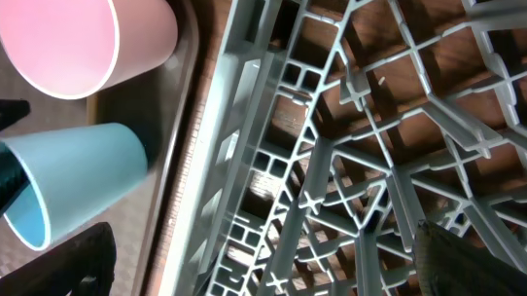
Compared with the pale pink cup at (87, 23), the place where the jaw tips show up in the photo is lower.
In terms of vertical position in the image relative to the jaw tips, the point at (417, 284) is further down.
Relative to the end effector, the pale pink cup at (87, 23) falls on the left.
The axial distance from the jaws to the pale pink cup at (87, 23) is 147mm.
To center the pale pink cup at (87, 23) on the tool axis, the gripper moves 120mm to the left and 51mm up.
